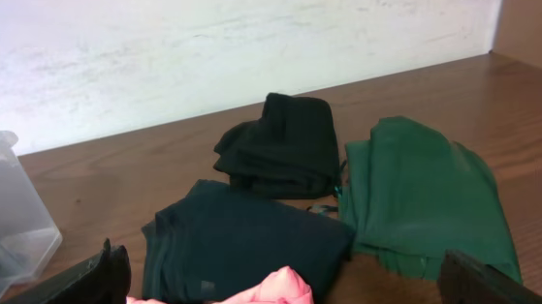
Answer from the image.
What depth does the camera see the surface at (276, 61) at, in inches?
23.5 inches
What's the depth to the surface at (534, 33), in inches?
21.0 inches
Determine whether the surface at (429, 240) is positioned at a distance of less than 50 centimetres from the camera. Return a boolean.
true
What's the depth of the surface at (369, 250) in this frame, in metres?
0.275 metres
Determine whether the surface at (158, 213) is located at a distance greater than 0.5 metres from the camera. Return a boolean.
false
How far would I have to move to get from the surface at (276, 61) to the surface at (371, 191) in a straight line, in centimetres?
38.8 centimetres
